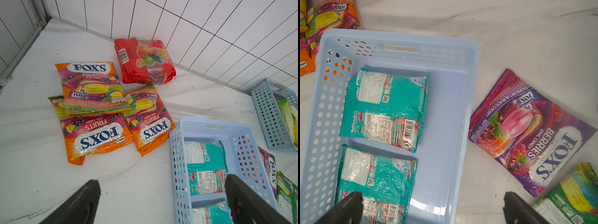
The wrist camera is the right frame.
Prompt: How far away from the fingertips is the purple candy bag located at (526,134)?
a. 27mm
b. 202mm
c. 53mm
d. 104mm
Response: b. 202mm

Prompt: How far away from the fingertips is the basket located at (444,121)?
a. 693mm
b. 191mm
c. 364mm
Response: b. 191mm

